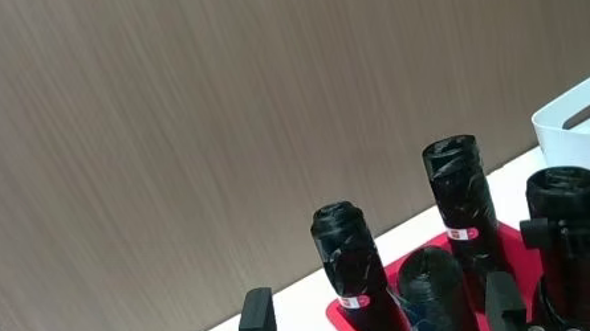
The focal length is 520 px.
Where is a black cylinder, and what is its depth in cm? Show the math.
Pixel: (344, 238)
Edges: (339, 302), (386, 284)
Span in the image = √((386 - 339)² + (302 - 284)²) = 50 px
Actual span ≈ 3.9 cm
Distance = focal length · actual span / span in the image = 520 · 3.9 / 50 = 40.6 cm
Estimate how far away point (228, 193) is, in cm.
55.8
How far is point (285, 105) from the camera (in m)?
0.569
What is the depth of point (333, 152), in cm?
60.5
